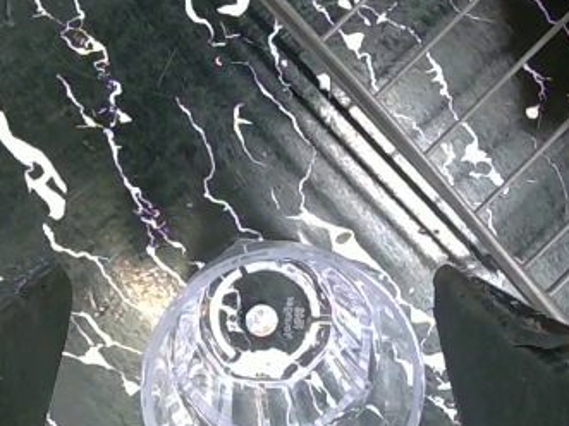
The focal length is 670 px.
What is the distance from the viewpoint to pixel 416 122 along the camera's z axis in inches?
11.18

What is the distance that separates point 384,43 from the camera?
0.915 feet

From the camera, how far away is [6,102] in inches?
10.51

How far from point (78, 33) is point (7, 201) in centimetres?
7.5

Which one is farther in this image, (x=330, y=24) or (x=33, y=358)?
(x=330, y=24)

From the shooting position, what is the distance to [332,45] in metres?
0.28

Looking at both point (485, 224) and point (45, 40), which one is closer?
point (45, 40)

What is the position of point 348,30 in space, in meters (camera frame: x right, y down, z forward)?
(0.026, -0.076, 0.277)

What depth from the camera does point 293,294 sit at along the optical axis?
0.29 metres

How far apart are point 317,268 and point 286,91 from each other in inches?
2.97

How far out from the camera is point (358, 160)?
0.28m

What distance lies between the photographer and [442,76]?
28.3cm

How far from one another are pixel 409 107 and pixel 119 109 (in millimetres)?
121

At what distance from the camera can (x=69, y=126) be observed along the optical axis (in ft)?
0.89

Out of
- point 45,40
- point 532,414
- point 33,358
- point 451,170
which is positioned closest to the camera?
point 532,414

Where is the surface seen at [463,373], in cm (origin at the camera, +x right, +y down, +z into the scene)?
(3.5, 3.2, 13.5)

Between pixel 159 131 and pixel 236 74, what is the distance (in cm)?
3.9

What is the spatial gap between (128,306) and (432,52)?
166 millimetres

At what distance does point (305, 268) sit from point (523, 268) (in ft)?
0.31

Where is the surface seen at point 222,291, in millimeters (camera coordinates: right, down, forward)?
(-26, 33, 283)

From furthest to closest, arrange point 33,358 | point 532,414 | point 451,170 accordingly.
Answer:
point 451,170, point 33,358, point 532,414

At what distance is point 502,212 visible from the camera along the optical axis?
29.2 centimetres
